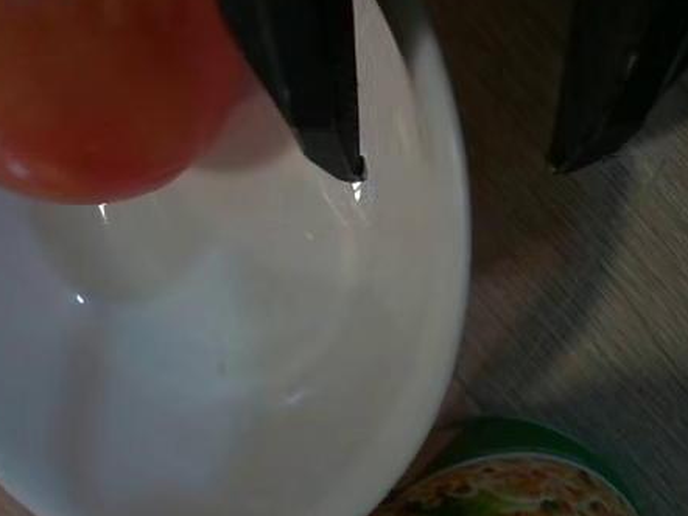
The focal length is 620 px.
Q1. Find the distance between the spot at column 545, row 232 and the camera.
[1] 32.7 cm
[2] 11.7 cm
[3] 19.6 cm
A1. [2]

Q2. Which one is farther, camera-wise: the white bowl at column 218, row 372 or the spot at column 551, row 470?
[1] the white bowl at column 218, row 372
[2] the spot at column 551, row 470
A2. [1]

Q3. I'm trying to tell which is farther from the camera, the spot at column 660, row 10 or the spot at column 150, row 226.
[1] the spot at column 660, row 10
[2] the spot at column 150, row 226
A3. [2]

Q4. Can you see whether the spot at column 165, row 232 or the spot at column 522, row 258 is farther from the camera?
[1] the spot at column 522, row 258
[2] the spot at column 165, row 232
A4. [2]

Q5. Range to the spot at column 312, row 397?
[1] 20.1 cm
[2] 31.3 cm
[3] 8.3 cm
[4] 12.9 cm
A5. [4]

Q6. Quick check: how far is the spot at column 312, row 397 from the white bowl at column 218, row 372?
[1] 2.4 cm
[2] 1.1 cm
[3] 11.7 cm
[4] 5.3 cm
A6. [1]

